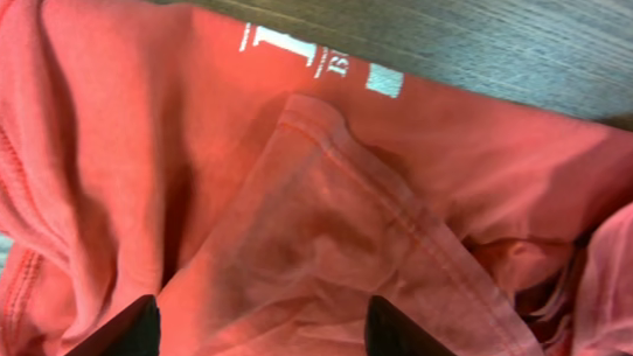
move to the red cloth at (240, 174) in tool frame = 0 inches left / 0 inches up / 3 inches forward.
